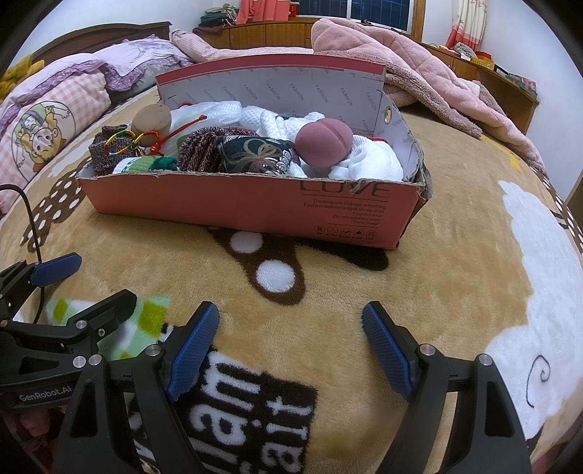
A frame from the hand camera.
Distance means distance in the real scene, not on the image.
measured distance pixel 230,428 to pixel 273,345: 4.8 cm.
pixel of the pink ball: 323,140
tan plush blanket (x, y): 418,291
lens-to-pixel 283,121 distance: 16.8 cm.
